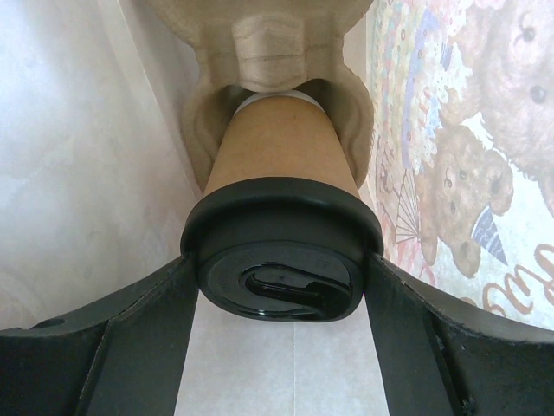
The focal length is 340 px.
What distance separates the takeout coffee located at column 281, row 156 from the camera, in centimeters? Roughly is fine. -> 15 centimeters
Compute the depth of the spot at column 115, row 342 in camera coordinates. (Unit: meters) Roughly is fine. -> 0.07 meters
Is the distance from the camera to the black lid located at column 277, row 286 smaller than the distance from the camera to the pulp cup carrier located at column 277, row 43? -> yes
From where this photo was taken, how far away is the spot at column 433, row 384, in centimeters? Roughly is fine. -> 7 centimeters
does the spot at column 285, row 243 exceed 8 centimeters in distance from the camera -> yes
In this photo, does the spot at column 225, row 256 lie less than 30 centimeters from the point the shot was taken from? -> yes
